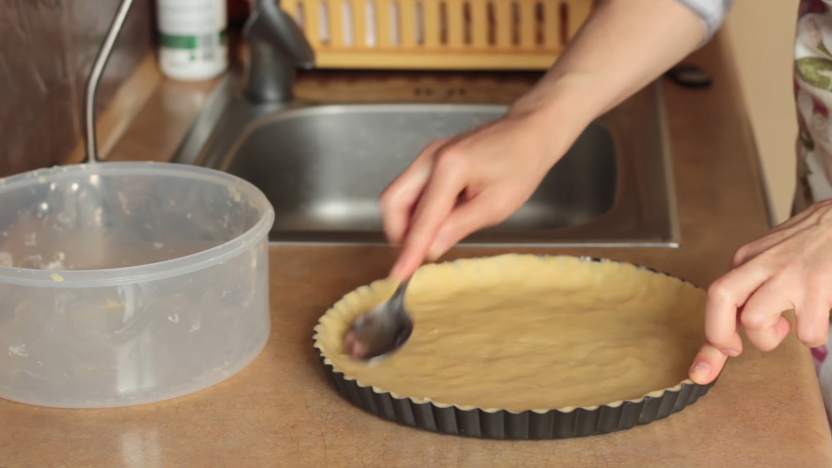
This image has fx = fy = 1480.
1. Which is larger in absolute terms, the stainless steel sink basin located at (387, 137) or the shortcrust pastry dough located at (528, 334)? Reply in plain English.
The stainless steel sink basin is the bigger object.
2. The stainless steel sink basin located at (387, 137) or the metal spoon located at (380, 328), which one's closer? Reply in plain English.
The metal spoon is in front.
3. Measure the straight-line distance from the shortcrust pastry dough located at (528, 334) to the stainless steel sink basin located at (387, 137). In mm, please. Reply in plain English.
Around 523 mm.
